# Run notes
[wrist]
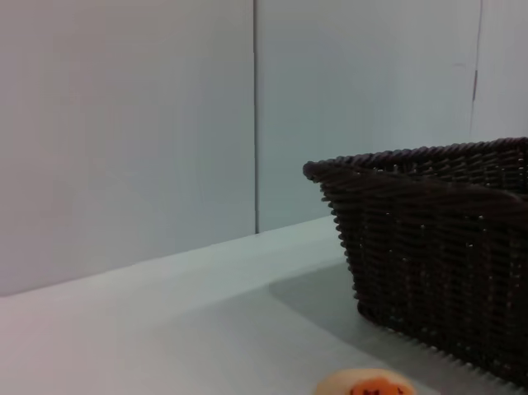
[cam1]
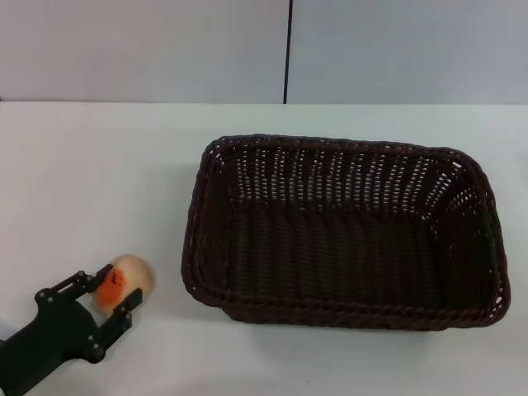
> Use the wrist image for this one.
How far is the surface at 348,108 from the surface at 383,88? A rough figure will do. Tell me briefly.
Looks like 7 cm.
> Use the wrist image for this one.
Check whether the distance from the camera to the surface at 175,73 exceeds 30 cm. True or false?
true
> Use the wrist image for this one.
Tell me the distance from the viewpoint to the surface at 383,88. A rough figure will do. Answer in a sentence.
It's roughly 71 cm from the lens.
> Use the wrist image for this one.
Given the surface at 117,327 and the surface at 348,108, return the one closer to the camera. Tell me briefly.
Going with the surface at 117,327.
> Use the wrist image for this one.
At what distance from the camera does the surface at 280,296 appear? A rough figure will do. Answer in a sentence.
The camera is 49 cm from the surface at 280,296.
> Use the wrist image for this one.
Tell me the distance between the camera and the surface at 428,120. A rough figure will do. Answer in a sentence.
It's about 79 cm away.
